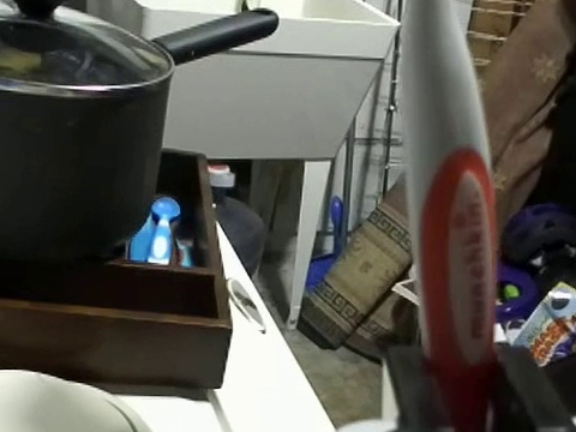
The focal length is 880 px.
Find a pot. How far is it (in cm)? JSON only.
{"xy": [22, 88], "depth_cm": 51.5}
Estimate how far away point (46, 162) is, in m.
0.54
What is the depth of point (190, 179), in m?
0.83
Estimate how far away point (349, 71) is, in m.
2.13
